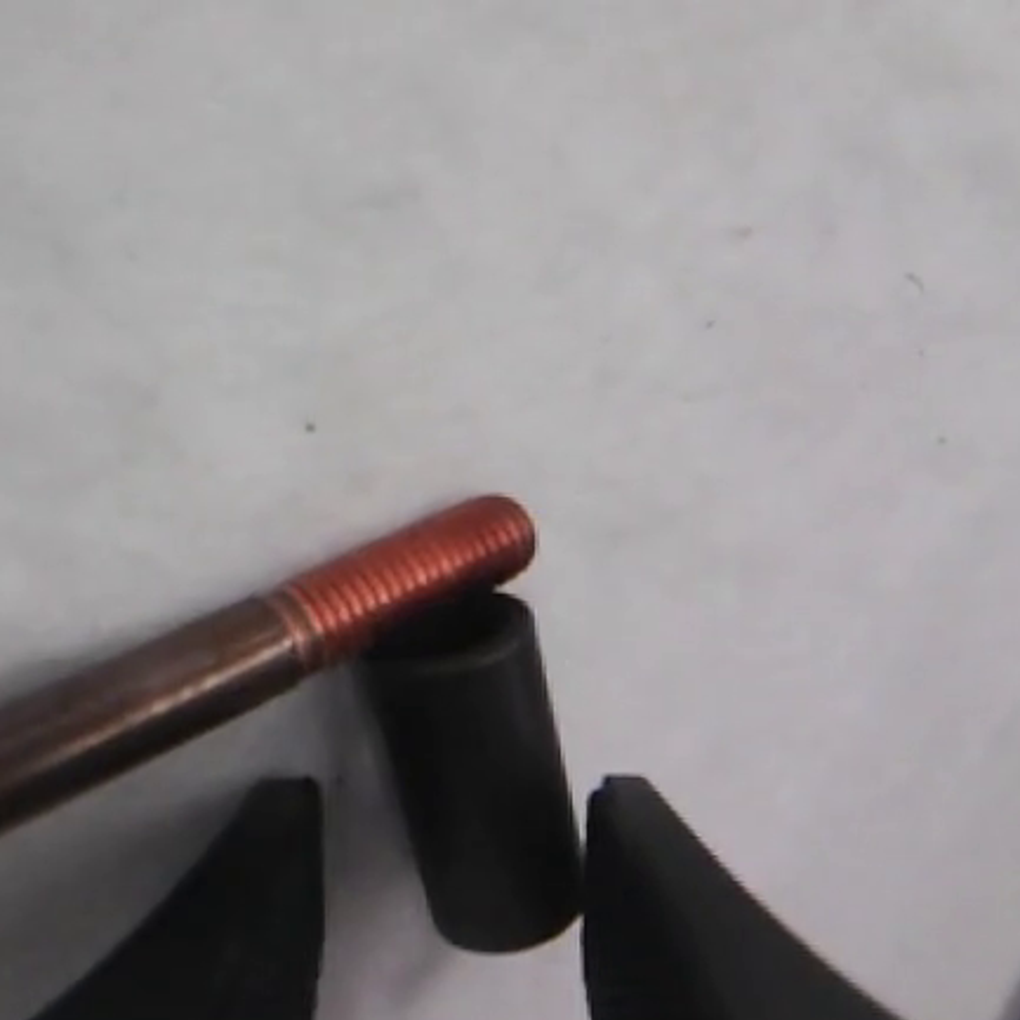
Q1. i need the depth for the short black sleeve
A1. 11.5 centimetres.

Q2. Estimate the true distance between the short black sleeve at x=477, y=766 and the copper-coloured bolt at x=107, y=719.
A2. 3.6 centimetres.

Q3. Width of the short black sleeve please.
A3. 1.7 centimetres.

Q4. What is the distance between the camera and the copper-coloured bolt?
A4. 10.1 centimetres.

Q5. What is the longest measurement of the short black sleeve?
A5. 3.7 centimetres.

